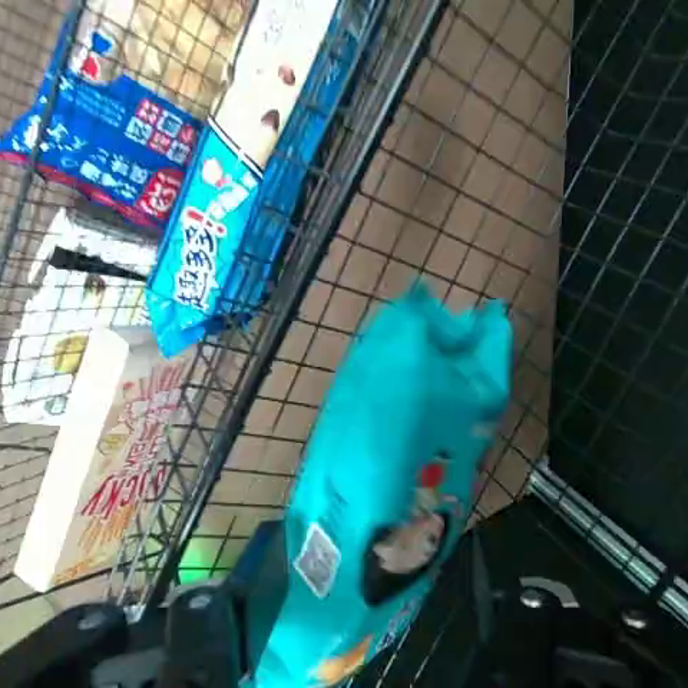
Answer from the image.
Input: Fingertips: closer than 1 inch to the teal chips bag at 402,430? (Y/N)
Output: N.
